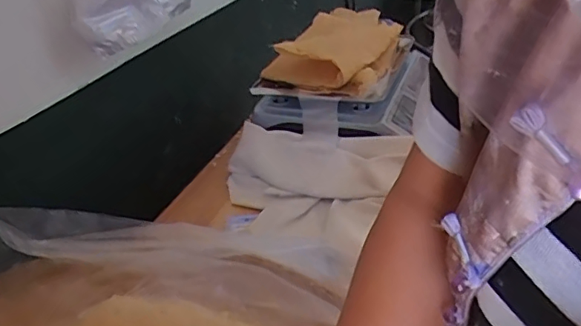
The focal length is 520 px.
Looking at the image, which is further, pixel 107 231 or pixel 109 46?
pixel 109 46

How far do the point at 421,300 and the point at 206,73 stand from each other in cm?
87.7

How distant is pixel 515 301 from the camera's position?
0.270 m

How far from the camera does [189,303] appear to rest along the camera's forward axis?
0.580 meters

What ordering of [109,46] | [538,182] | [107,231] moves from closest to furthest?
[538,182]
[107,231]
[109,46]

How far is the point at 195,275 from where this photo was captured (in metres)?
0.589

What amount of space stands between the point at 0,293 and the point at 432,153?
1.839ft

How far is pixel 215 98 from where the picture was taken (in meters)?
1.204

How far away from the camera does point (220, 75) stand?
120.4cm

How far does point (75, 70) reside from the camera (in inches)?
31.94

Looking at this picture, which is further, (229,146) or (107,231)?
(229,146)

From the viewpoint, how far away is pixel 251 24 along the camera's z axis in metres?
1.294

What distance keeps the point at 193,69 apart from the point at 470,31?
90.4 centimetres

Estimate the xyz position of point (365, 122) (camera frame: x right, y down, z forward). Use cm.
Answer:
(12.4, -6.7, 86.3)

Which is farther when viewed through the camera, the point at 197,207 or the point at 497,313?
the point at 197,207

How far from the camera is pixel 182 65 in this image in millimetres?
1079

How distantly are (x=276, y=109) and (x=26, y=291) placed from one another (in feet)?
1.563

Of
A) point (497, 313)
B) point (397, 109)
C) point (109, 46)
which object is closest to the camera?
point (497, 313)

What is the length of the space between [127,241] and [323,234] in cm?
25.8

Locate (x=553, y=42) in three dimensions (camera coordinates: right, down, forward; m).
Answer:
(0.110, -0.051, 0.219)

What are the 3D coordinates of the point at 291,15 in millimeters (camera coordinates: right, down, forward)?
(2, -414, 1475)

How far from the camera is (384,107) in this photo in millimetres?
879

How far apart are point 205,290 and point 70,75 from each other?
43.4 centimetres
